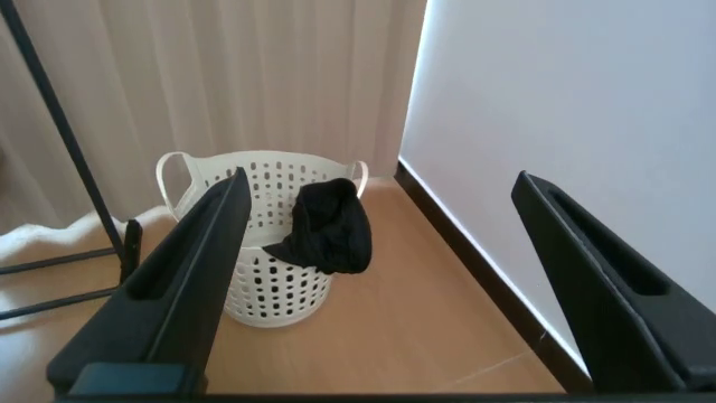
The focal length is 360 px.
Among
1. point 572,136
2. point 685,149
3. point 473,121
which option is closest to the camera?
point 685,149

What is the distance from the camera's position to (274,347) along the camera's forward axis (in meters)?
0.856

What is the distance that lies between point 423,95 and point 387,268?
0.560 metres

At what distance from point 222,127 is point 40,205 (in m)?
0.539

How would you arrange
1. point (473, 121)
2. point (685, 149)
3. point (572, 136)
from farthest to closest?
point (473, 121) → point (572, 136) → point (685, 149)

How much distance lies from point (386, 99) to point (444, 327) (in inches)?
28.51

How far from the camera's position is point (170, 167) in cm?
105.7

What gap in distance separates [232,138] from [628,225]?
0.977 meters

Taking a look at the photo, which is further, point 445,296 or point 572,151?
point 445,296

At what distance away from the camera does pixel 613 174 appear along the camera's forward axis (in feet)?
2.117

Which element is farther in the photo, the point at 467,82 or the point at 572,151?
the point at 467,82

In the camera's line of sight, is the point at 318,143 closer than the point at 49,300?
No

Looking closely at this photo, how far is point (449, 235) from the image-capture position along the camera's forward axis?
1155 mm

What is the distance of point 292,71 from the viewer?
1.021m

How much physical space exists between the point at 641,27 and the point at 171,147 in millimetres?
1080

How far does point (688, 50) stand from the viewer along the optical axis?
519 millimetres

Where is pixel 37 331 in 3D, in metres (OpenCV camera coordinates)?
(-0.750, 0.307, 0.843)

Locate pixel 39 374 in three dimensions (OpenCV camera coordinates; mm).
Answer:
(-678, 371, 768)

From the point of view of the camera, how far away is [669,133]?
1.820 feet

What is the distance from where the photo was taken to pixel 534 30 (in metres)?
0.758

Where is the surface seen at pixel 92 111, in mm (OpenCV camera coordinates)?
(-664, -228, 903)

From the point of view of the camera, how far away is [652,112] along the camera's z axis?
572 mm

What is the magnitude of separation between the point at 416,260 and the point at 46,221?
1.083 meters
